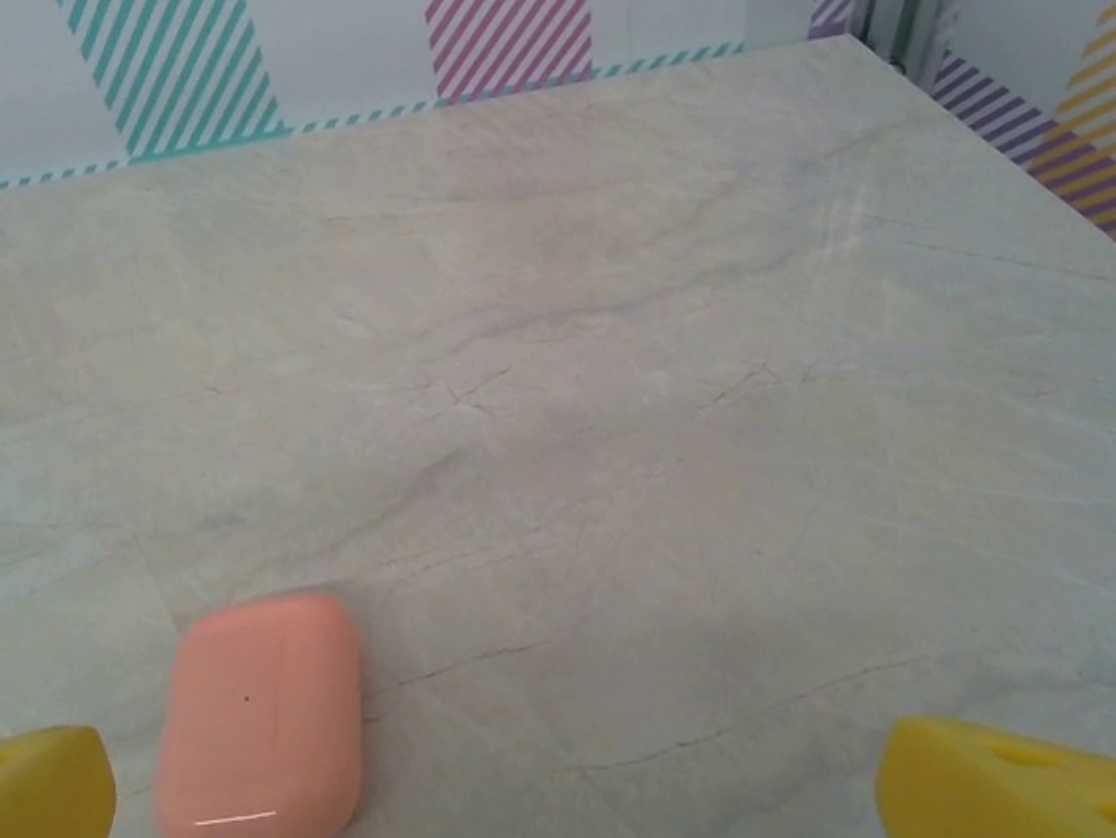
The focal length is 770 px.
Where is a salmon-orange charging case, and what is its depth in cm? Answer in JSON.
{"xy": [261, 752], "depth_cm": 16.1}
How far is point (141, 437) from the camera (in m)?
0.258
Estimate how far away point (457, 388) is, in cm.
25.6
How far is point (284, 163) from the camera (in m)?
0.378
